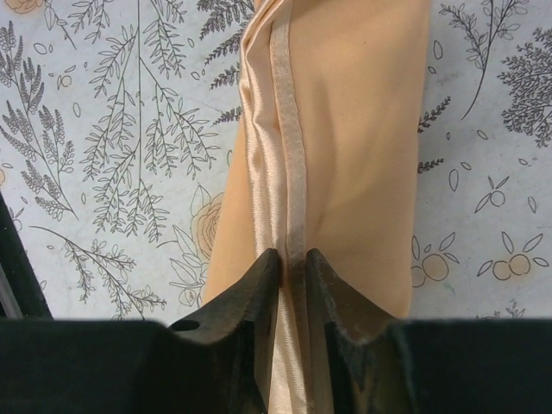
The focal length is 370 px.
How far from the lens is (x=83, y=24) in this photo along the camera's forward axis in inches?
7.90

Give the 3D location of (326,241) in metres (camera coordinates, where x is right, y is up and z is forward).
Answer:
(0.021, -0.014, 0.150)

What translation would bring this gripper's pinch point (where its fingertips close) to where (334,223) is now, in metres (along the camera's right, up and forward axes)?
(0.017, 0.013, 0.002)

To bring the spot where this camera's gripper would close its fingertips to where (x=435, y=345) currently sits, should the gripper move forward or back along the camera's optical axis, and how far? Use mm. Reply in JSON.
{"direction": "back", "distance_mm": 118}

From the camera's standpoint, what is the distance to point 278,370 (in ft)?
0.467

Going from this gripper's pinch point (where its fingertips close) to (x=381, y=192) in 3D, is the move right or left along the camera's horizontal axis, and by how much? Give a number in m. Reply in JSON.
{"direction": "right", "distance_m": 0.037}

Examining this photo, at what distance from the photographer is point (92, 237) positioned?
0.202 metres

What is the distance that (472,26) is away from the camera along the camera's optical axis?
6.44 inches

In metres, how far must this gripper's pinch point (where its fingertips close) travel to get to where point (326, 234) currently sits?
0.017

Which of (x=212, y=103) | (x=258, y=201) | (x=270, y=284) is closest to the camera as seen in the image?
(x=270, y=284)

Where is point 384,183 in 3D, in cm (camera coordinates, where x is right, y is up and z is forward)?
(4.5, 1.0, 15.2)

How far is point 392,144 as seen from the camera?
0.152 metres

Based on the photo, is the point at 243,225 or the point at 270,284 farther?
the point at 243,225

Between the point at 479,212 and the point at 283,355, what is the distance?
0.108 m

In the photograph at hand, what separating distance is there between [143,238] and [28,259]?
7.2 centimetres

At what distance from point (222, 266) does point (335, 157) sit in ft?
0.221

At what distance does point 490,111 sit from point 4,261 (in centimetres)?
26.7

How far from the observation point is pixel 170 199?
19.3 cm

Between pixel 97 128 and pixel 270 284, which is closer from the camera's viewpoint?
pixel 270 284

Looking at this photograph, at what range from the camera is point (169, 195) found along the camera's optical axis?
19.3 centimetres

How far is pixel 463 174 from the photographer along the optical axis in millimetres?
166

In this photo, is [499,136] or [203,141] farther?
[203,141]

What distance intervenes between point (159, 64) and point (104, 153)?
0.055 m

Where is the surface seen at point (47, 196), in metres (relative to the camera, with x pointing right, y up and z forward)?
(-0.124, 0.006, 0.207)

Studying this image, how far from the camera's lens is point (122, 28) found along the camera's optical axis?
0.196 metres

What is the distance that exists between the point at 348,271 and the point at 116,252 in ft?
0.404

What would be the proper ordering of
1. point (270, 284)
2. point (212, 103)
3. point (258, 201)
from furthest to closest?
point (212, 103)
point (258, 201)
point (270, 284)
